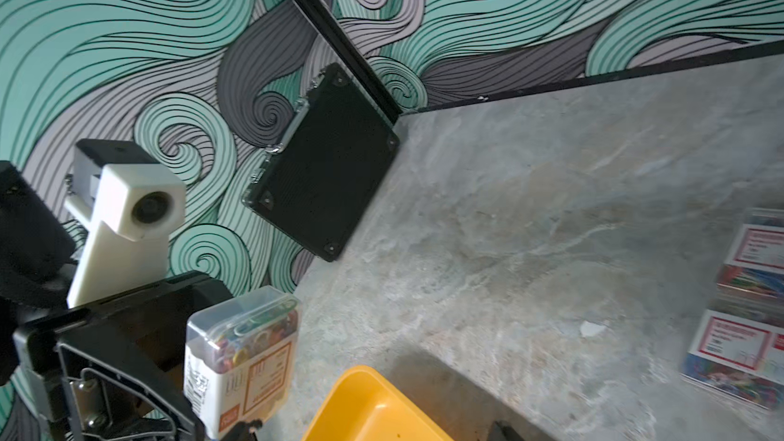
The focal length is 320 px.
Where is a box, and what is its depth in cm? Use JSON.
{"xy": [241, 334], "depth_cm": 13.3}
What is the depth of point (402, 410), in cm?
39.0
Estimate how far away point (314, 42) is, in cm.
69.0
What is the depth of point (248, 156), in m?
0.655
